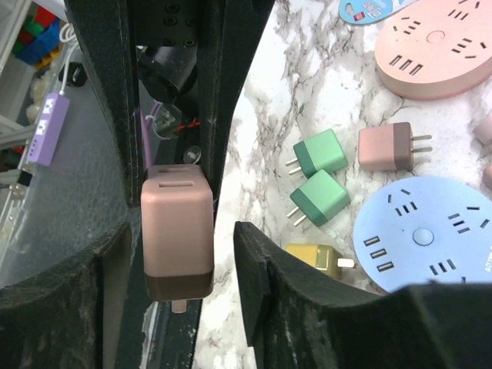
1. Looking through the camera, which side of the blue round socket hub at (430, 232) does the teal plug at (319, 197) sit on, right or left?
Left
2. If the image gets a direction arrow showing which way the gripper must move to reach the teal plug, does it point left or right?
Right
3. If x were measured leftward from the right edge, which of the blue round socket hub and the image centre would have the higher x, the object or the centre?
The centre
